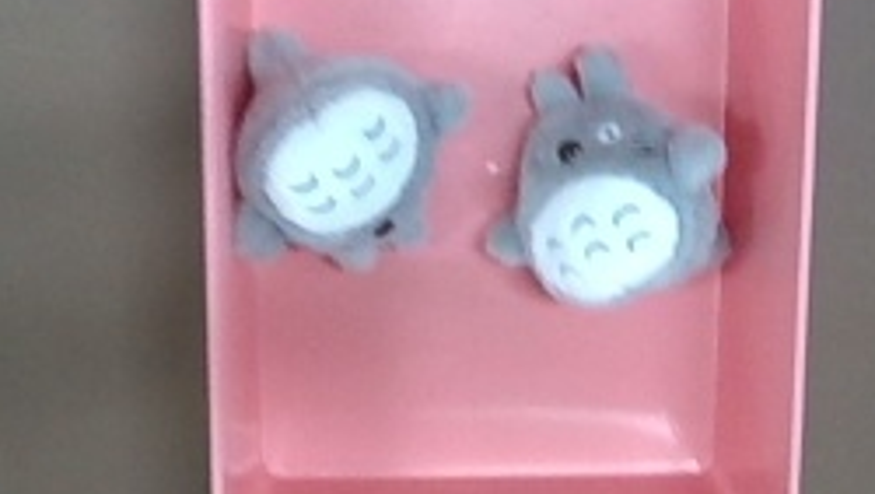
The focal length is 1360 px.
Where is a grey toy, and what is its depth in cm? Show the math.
Pixel: (617, 218)
Edges: (591, 305), (647, 106)
Size in the image = sqrt((647 - 591)**2 + (305 - 106)**2) = 207 px
Physical size ~ 8.9 cm
Distance from the camera = focal length * physical size / size in the image = 1360 * 8.9 / 207 = 58.5 cm
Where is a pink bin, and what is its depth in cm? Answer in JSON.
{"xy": [432, 429], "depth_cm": 65.3}
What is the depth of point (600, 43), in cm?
62.4
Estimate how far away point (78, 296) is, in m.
0.638
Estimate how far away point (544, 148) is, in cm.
59.7
